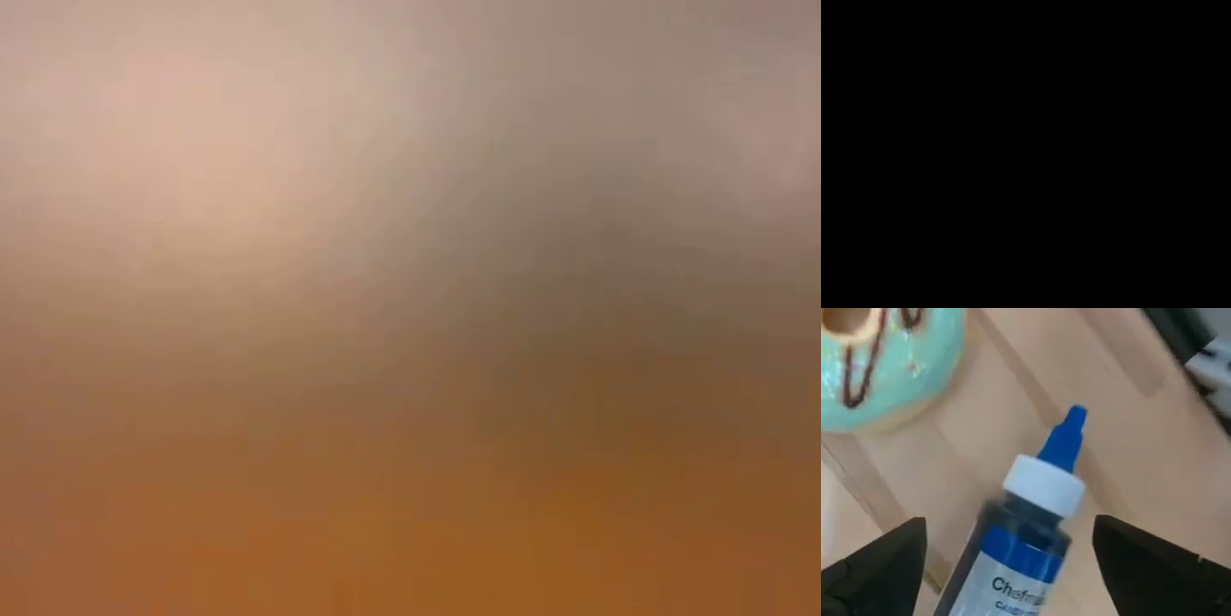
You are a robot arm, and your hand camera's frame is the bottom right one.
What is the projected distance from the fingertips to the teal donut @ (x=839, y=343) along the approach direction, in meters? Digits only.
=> 0.026
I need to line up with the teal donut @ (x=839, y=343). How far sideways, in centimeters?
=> left: 6.0
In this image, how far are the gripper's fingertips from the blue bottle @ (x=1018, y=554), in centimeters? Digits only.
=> 1.4
